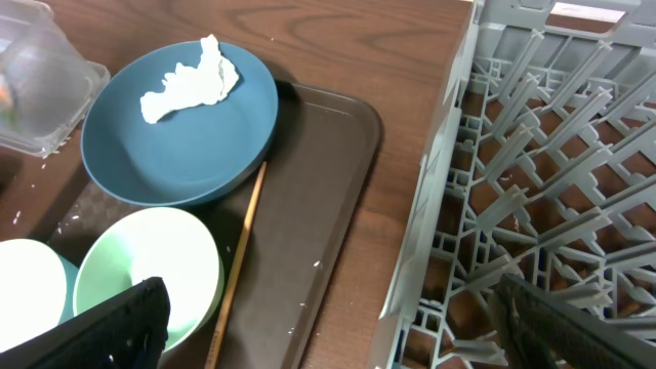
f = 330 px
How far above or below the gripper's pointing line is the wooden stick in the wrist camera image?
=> down by 16.5 cm
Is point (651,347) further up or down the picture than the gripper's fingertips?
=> down
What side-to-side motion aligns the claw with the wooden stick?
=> left by 9.2 cm
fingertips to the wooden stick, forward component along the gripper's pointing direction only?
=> 13.5 cm
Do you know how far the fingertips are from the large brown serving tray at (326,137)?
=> 28.4 cm
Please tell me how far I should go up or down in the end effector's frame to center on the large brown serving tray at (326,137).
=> down by 3.6 cm
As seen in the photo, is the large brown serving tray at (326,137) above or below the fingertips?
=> above
